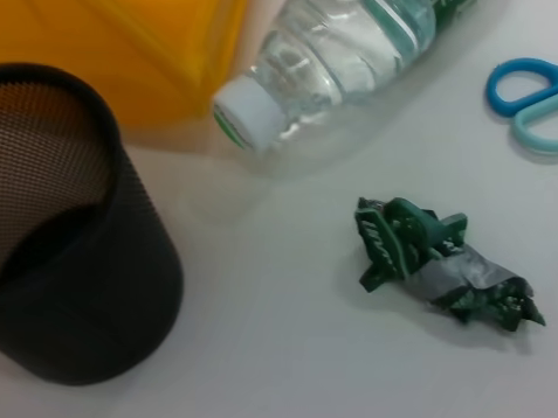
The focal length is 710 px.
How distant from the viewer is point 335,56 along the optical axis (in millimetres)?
311

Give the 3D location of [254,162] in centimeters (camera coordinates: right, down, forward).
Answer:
(-1.2, -2.2, 33.5)

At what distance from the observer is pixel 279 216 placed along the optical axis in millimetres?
321

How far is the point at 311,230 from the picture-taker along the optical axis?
316 millimetres

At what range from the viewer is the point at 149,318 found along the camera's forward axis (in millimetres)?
275

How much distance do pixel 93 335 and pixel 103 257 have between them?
0.141 feet

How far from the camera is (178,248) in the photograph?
0.319 meters

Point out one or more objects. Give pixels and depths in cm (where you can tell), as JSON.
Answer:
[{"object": "black mesh pen holder", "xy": [31, 225]}, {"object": "yellow bin", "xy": [75, 15], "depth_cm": 26.1}, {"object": "bottle", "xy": [369, 25], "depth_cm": 31.0}]

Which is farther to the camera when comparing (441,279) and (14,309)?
(441,279)

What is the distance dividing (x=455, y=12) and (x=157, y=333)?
0.196 metres

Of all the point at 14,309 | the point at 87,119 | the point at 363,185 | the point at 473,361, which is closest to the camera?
the point at 14,309

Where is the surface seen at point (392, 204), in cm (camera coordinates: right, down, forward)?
(4.4, -0.2, 27.9)

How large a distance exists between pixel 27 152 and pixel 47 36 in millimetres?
46

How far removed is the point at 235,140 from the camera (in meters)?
0.316

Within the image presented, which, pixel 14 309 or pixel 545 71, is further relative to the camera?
pixel 545 71

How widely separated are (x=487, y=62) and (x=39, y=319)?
240mm

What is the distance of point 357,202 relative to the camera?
320mm

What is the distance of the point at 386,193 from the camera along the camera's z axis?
321mm
